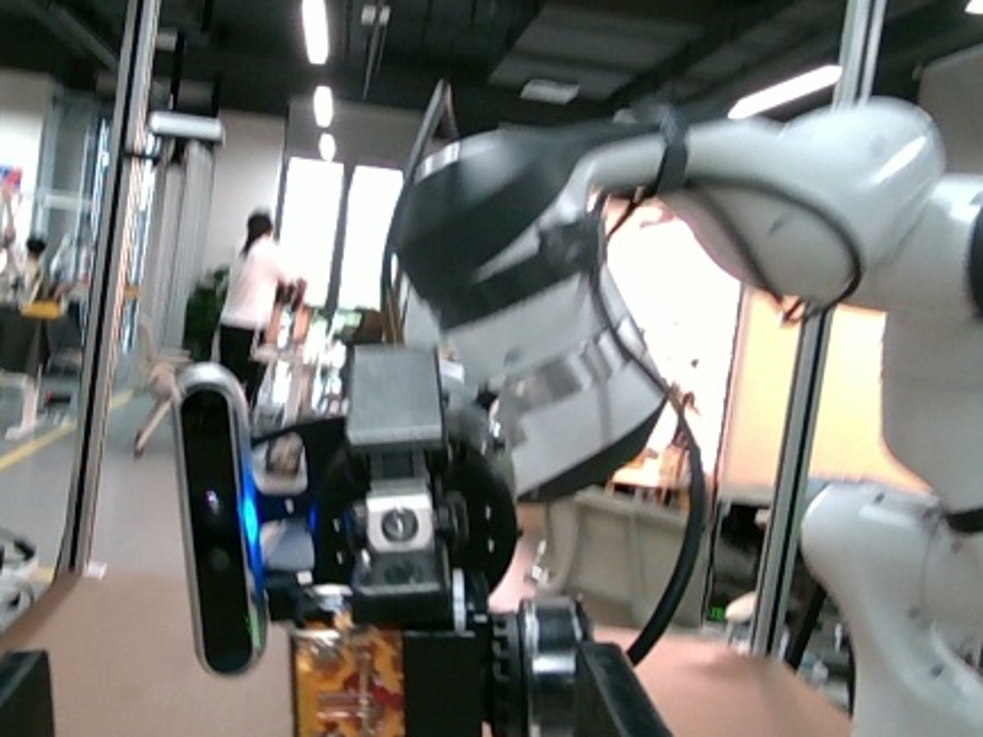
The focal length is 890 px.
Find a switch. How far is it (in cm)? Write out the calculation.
Location: (362, 701)
Edge pixels: (294, 702), (403, 702)
Apparent size = 403 - 294 = 109 px
Real size ≈ 2.9 cm
Distance from the camera = focal length * real size / apparent size = 890 * 2.9 / 109 = 23.7 cm
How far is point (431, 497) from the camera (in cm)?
26.1
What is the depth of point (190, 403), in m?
0.277
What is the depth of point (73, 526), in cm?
144.4
